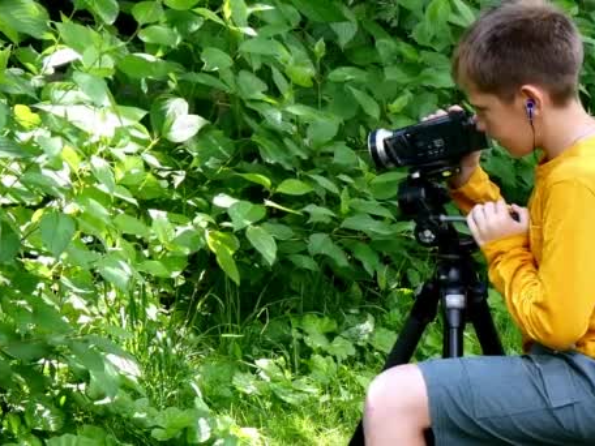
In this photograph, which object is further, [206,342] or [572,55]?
[206,342]

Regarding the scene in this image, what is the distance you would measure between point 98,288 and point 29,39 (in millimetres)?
1018

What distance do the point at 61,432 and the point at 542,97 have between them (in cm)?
162

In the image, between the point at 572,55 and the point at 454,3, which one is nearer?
the point at 572,55

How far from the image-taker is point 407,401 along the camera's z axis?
9.03 ft

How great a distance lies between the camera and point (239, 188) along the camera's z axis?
4363 mm

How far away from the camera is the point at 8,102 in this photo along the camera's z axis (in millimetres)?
3550

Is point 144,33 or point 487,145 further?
point 144,33

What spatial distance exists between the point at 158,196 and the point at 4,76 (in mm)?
927

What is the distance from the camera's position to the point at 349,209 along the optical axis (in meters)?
4.41

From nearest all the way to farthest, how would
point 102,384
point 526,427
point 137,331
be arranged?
point 526,427
point 102,384
point 137,331

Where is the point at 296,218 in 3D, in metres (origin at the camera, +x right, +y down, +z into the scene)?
(0.00, -0.02, 4.55)

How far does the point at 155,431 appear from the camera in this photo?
3540mm

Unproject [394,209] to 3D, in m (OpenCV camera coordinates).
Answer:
(0.34, -0.05, 4.63)

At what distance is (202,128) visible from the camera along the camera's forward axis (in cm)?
431

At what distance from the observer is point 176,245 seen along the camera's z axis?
4.01 metres

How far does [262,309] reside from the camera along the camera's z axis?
4.50 metres

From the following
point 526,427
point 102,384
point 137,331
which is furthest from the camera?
point 137,331

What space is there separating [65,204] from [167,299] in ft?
3.49

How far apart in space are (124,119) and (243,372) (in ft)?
3.18

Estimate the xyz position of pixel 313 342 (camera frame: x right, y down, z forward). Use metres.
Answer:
(0.05, 0.40, 4.36)

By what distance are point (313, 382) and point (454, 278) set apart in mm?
1335

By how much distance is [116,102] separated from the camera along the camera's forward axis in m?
4.26
